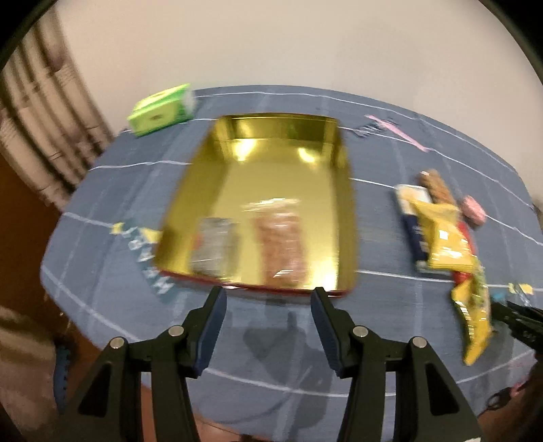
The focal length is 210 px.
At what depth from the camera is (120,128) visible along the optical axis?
24.00 inches

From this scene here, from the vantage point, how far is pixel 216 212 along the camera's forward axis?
24.6 cm

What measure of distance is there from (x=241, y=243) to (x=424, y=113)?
537 millimetres

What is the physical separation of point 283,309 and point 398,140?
343mm

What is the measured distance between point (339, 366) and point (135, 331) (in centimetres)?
22.0

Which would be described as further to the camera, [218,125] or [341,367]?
[218,125]

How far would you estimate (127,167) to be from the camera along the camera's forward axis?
12.42 inches

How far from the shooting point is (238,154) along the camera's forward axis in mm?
292

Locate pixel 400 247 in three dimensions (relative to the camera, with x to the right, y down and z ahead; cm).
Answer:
(15.5, 1.5, 20.6)

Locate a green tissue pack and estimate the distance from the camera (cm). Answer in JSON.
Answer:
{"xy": [160, 111], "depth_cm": 32.3}

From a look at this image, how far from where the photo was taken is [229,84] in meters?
0.432

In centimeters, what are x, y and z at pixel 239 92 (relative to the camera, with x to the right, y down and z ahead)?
(-6.5, -33.3, 40.7)

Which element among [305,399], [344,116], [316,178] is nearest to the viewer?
[305,399]

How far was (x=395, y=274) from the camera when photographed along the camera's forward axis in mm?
193

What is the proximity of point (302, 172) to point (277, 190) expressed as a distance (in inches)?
1.78

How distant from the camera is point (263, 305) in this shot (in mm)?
192

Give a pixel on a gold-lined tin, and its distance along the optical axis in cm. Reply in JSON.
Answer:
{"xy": [238, 160], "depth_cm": 28.6}

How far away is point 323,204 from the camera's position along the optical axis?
23.9 cm

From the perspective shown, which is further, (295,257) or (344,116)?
(344,116)

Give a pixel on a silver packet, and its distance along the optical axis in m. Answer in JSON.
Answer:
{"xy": [214, 248], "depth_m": 0.192}

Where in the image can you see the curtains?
(44, 112)
